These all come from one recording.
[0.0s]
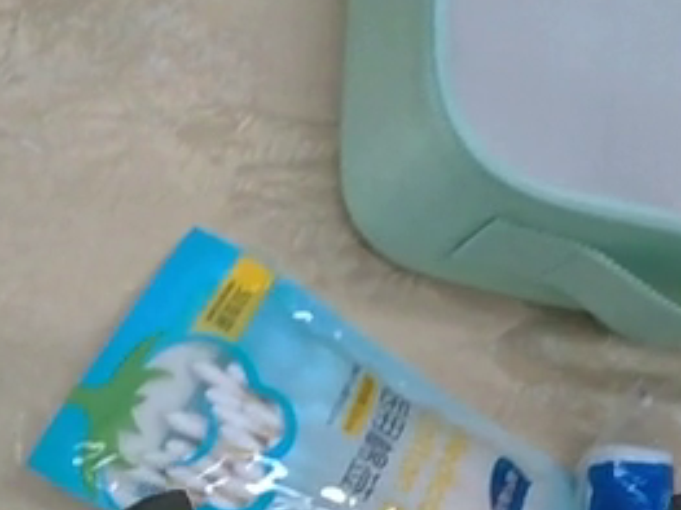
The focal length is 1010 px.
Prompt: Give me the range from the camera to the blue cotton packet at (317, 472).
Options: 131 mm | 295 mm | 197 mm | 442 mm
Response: 295 mm

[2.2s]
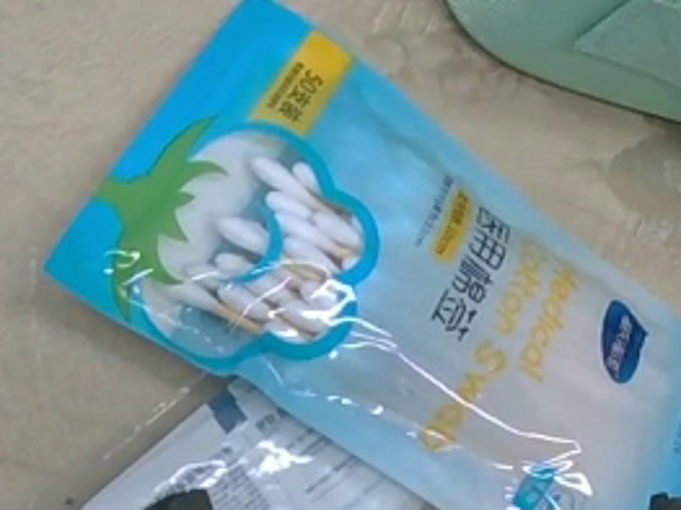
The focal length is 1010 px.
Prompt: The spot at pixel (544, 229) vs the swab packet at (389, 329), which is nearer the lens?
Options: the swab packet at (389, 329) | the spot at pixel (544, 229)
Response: the swab packet at (389, 329)

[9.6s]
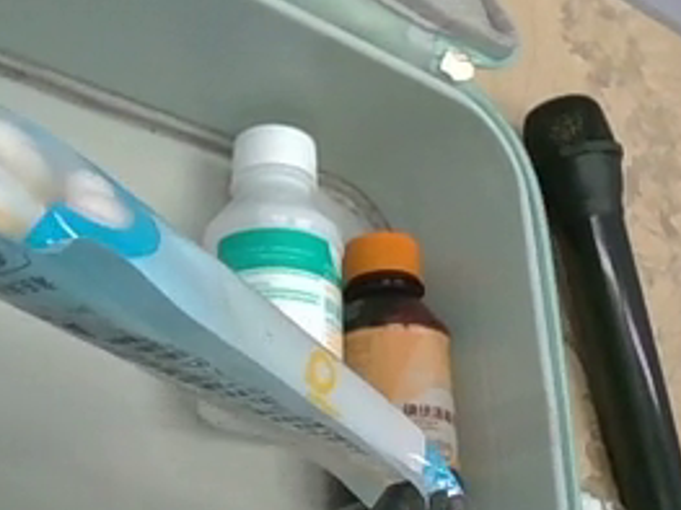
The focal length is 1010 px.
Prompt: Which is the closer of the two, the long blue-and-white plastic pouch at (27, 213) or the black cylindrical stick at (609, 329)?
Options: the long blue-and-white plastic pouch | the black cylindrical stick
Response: the long blue-and-white plastic pouch

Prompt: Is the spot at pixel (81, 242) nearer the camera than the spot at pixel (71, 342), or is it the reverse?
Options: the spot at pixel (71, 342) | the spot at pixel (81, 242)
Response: the spot at pixel (81, 242)

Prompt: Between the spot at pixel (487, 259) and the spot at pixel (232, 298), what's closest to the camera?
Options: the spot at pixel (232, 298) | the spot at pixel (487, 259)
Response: the spot at pixel (232, 298)

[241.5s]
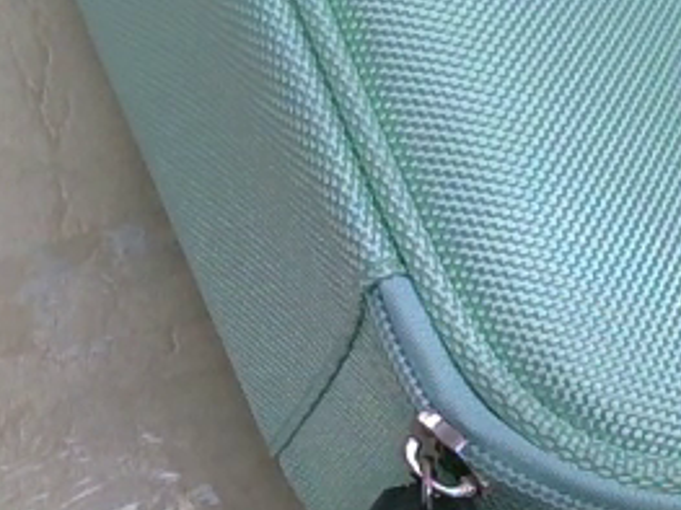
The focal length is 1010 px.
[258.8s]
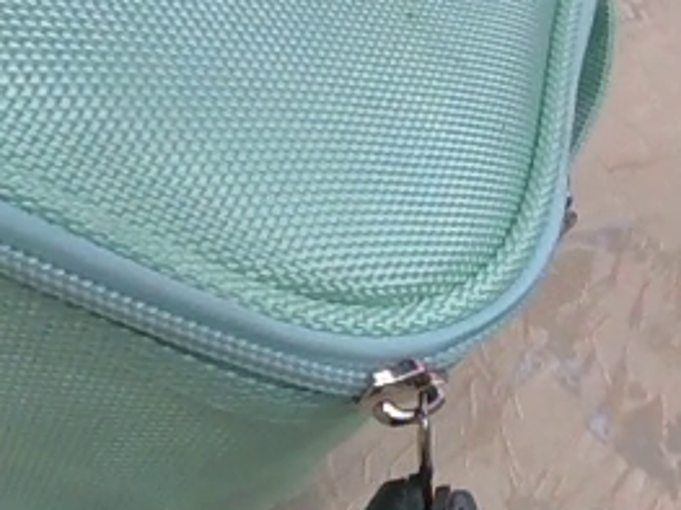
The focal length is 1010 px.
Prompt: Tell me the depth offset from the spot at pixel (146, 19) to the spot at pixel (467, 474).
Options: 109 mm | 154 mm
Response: 109 mm

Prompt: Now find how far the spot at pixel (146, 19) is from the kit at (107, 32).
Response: 6 mm.

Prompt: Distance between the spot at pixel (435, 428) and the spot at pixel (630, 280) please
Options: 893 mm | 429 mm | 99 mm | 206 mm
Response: 99 mm

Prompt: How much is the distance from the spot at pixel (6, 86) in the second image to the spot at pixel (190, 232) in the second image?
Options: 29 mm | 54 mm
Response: 54 mm

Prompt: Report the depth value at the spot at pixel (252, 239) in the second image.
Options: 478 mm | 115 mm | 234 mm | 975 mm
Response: 234 mm

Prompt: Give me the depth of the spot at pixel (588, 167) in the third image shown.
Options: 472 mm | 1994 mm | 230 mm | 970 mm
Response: 472 mm

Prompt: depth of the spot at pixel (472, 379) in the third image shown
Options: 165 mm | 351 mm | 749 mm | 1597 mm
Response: 351 mm

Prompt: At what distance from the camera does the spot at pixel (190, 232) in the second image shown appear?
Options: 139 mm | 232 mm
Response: 232 mm

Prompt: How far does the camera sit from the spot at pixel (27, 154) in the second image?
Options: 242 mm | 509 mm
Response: 242 mm

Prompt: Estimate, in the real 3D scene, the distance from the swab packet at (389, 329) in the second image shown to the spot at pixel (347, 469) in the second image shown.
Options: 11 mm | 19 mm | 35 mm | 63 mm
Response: 35 mm

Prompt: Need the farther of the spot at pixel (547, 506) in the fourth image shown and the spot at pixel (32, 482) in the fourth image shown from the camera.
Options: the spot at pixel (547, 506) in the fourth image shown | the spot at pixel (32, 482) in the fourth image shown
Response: the spot at pixel (32, 482) in the fourth image shown

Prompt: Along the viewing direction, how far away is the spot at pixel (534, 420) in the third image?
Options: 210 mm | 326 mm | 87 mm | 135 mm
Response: 326 mm

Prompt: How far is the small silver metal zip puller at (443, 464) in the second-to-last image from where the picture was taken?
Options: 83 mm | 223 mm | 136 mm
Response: 136 mm

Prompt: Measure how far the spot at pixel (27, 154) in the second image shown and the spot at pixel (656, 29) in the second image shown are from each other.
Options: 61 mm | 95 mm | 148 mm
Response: 148 mm

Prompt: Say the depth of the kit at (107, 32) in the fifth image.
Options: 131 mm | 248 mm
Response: 131 mm

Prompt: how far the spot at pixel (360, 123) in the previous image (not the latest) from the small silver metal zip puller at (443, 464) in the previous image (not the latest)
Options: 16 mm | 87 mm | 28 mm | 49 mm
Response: 49 mm

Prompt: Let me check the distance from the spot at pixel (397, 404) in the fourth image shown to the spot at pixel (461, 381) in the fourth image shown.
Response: 13 mm.

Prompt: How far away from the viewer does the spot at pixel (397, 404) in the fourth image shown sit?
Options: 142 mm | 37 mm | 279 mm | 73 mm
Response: 142 mm

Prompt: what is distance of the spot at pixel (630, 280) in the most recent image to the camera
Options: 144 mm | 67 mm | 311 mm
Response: 311 mm

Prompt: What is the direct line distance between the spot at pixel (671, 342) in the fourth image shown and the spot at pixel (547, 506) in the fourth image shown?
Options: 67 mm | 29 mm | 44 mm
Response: 29 mm

